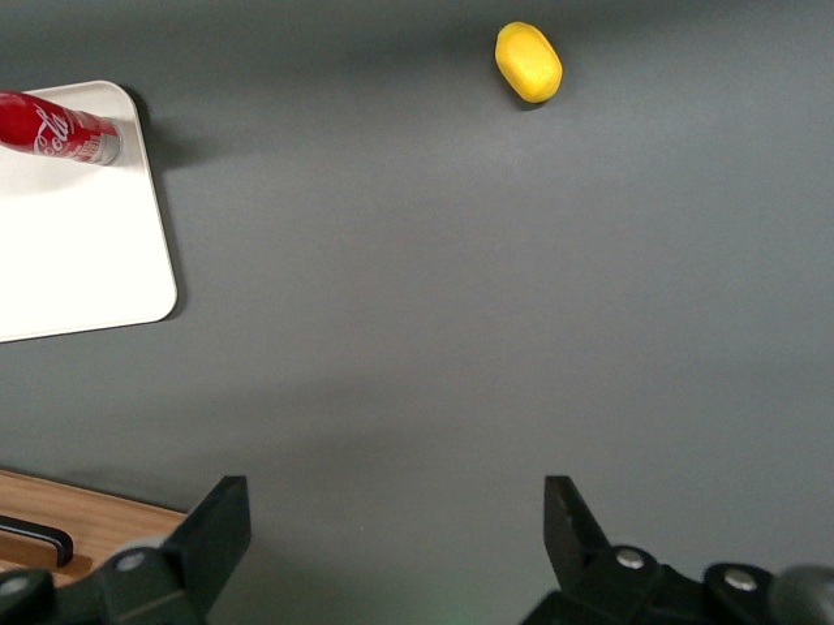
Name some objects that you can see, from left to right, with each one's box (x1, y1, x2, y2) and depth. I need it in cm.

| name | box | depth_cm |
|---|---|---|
| red coca-cola bottle | [0, 91, 121, 165] | 44.2 |
| white tray | [0, 81, 176, 342] | 58.3 |
| wooden drawer | [0, 470, 185, 586] | 57.2 |
| yellow lemon | [495, 22, 563, 103] | 50.8 |

